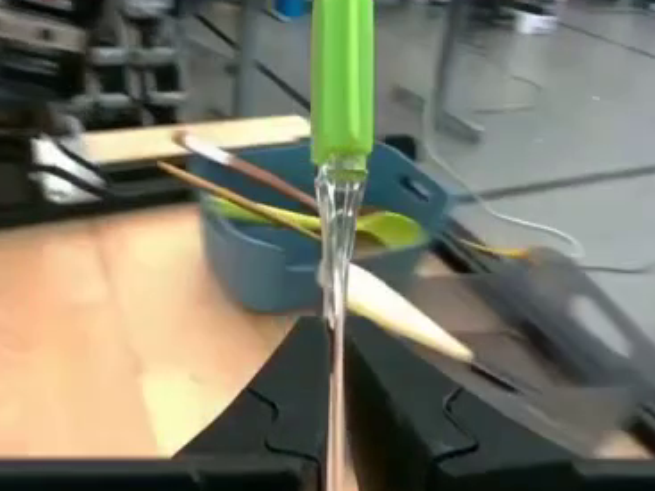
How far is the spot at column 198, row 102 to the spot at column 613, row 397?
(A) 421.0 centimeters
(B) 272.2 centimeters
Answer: B
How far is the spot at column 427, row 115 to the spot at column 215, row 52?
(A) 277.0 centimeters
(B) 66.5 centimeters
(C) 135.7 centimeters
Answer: C
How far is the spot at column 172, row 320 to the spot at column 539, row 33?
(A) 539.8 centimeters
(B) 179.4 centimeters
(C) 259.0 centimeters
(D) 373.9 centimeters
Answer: A
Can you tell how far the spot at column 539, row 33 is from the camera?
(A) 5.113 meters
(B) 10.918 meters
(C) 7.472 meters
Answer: A
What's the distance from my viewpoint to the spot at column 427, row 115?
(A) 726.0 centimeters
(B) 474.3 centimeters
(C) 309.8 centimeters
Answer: C
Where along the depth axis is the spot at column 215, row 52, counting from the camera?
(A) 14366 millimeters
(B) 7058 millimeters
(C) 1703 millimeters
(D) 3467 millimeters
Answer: D
